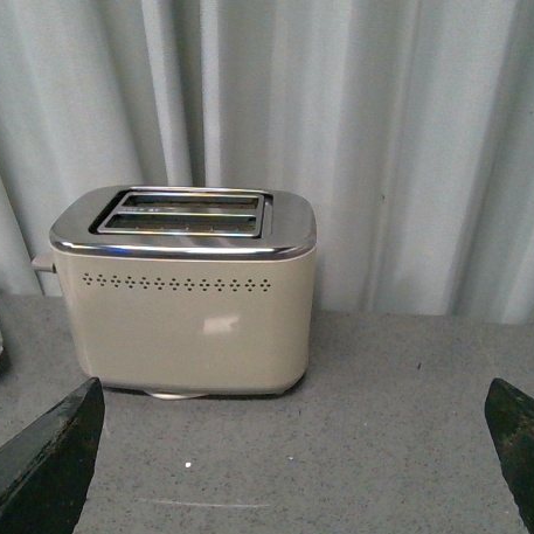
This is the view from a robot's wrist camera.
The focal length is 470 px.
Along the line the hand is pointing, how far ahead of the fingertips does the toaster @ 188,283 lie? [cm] 28.1 cm.
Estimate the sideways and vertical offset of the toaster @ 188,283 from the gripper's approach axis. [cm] 6.0 cm left and 13.4 cm down.
